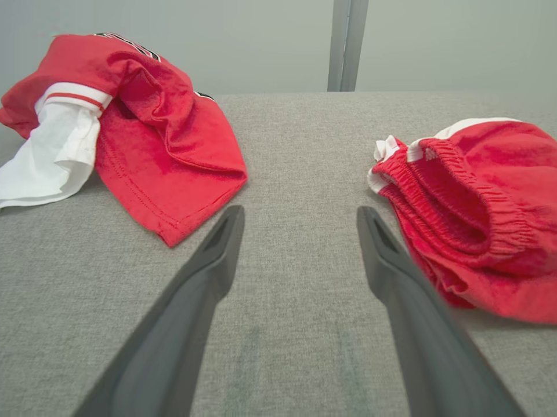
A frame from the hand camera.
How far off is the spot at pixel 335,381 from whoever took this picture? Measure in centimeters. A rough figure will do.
About 14 centimetres
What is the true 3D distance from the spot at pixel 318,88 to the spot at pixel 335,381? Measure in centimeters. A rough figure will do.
About 67 centimetres
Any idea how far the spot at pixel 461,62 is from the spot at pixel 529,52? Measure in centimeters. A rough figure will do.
About 17 centimetres
